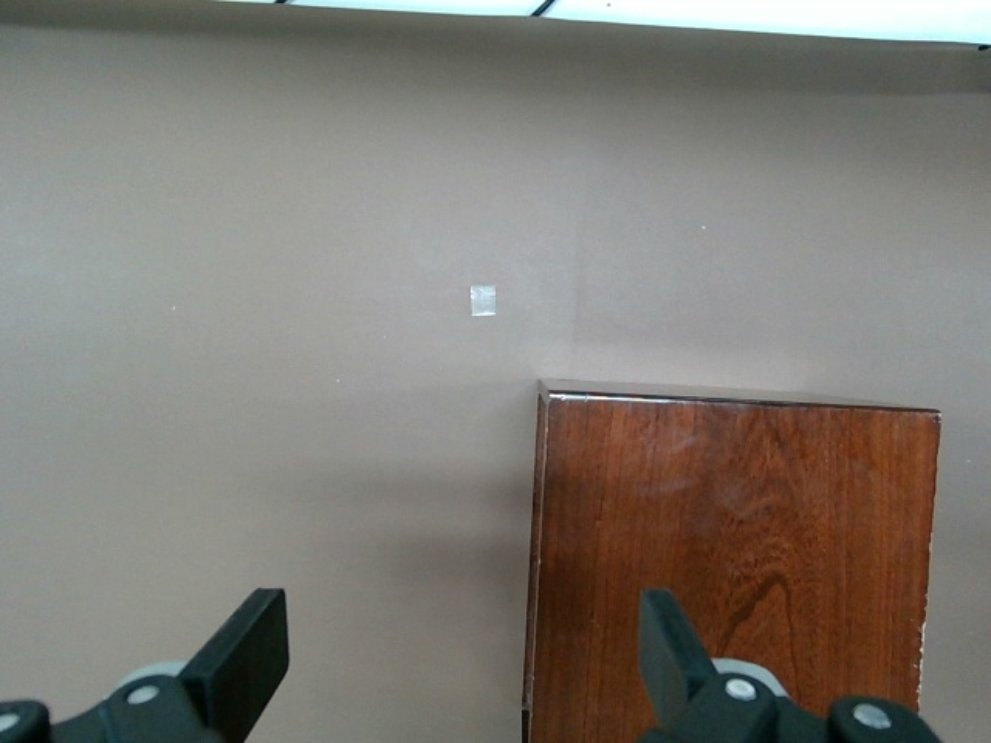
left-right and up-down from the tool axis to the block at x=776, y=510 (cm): right by 19.1; down by 4.4
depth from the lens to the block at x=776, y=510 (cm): 39.1
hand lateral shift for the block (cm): right by 19.1
